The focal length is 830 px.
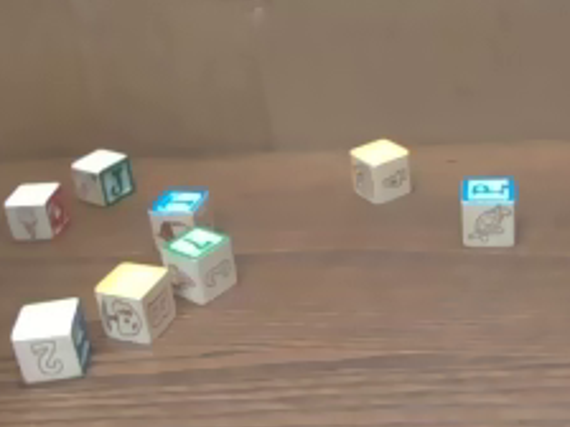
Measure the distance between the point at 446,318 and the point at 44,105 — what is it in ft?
1.351

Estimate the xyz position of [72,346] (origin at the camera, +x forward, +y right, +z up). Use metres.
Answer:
(0.413, -0.106, -0.066)

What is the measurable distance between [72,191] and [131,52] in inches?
4.72

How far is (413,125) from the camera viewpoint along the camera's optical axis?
24.68 inches

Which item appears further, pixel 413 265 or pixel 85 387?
pixel 413 265

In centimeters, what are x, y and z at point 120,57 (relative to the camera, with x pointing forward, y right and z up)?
(65.1, -13.1, 12.5)

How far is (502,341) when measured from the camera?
16.10 inches

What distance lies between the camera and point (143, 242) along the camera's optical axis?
1.786 ft

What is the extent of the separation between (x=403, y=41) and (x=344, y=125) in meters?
0.080

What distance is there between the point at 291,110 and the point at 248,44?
0.061 m

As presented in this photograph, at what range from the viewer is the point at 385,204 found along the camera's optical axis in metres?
0.552

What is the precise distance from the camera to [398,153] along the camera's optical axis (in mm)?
543

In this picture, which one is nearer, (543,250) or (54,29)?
(543,250)

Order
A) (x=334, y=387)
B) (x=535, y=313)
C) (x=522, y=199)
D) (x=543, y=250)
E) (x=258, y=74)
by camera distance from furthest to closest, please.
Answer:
1. (x=258, y=74)
2. (x=522, y=199)
3. (x=543, y=250)
4. (x=535, y=313)
5. (x=334, y=387)

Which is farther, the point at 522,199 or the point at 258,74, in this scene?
the point at 258,74

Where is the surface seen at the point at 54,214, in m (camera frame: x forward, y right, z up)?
(0.563, -0.158, -0.001)

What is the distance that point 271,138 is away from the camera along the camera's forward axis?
657 millimetres

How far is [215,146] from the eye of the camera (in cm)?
67.0

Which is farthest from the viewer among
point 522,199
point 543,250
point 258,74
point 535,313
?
point 258,74

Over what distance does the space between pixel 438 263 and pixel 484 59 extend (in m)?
0.187

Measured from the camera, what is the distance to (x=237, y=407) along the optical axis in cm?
39.0

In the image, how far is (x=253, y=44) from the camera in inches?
24.49

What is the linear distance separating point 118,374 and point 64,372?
0.089 ft
